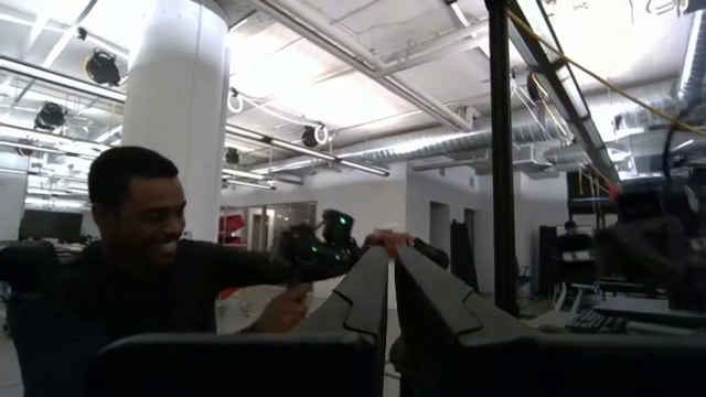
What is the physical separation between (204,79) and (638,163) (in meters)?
5.362

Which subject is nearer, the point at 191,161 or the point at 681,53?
the point at 191,161

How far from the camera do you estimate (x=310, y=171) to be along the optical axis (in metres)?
5.704

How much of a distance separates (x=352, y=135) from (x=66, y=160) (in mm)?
4101

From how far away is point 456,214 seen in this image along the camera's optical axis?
5.531 metres

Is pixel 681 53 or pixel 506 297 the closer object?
pixel 506 297

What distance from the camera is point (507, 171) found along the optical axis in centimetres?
79.6

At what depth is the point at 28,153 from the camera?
188.39 inches

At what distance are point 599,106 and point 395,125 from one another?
242.1 cm

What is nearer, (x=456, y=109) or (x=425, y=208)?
(x=456, y=109)

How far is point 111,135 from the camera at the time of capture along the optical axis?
5082 millimetres

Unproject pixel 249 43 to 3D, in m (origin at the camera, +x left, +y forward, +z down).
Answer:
(1.023, 3.455, -1.513)

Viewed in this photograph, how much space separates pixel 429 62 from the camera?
3375mm

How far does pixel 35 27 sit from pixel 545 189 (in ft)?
19.995

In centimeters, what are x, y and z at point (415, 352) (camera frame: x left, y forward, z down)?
(-1.4, 8.3, 3.5)

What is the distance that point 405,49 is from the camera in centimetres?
340.9

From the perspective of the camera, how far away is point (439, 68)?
3712 mm

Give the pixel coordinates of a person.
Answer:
(131,275)
